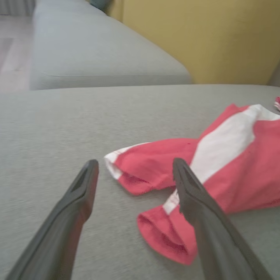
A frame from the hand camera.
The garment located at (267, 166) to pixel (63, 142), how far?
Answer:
250 mm
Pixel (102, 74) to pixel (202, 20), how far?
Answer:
436 mm
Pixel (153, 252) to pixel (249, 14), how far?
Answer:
718 mm
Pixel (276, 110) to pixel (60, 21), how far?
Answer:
1086 mm
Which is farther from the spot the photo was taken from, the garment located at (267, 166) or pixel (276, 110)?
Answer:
pixel (276, 110)
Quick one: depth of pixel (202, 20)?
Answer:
709 mm
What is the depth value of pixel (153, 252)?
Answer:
174 mm
